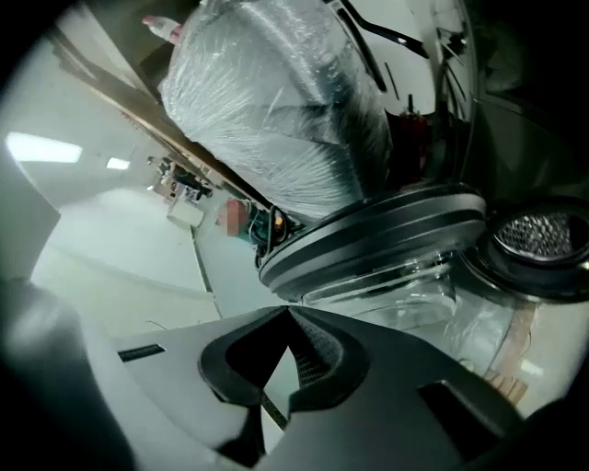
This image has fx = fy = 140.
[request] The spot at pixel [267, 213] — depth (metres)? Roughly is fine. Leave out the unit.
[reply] 1.21
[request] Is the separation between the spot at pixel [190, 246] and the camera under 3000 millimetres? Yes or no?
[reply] Yes.
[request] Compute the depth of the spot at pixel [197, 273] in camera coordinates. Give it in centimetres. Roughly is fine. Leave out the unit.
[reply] 165
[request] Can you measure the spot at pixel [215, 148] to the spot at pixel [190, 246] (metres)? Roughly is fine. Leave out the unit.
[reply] 2.31
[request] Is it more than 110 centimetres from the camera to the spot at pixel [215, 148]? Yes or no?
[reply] No.
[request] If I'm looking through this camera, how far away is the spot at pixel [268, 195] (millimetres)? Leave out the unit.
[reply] 768
